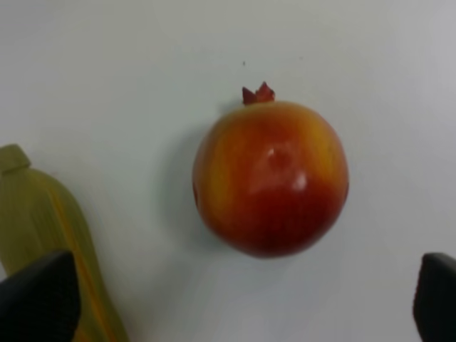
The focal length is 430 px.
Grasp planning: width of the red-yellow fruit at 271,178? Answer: 70 mm
